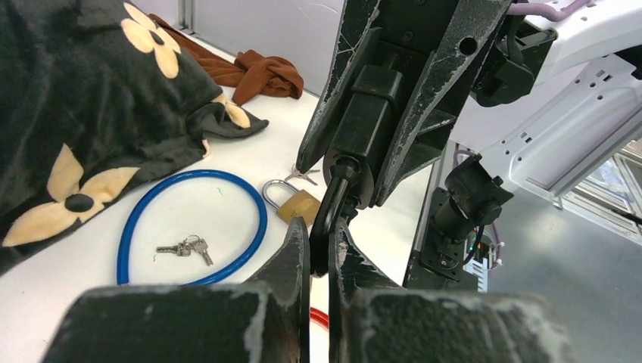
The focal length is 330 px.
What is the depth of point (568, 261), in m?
0.617
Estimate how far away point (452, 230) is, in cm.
53.2
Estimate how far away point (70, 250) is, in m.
0.378
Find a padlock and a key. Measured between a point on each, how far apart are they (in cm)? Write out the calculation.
Padlock: at (301, 206), depth ≈ 50.4 cm
Key: at (181, 249), depth ≈ 41.4 cm
Difference across the image ≈ 15.4 cm
Depth difference = 50.4 − 41.4 = 9.0 cm
Straight-line distance = √(difference across the image² + depth difference²) = √(15.4² + 9.0²) = 17.8 cm
